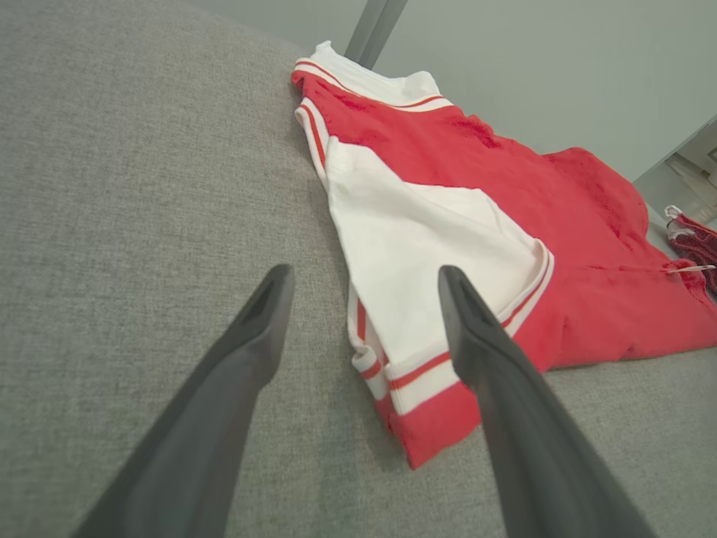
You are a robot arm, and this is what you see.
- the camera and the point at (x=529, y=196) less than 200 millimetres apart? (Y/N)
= N
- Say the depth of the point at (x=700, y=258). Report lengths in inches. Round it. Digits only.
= 18
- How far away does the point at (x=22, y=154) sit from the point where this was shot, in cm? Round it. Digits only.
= 13
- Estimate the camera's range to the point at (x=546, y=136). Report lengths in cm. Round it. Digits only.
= 91
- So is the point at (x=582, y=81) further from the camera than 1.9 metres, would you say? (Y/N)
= N
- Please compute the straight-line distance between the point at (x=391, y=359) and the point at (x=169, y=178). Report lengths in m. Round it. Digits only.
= 0.12
